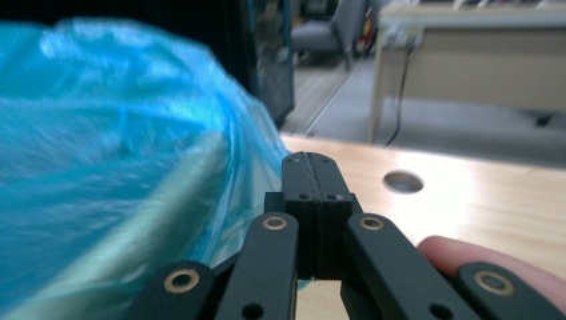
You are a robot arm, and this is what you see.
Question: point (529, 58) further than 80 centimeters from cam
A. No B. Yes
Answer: B. Yes

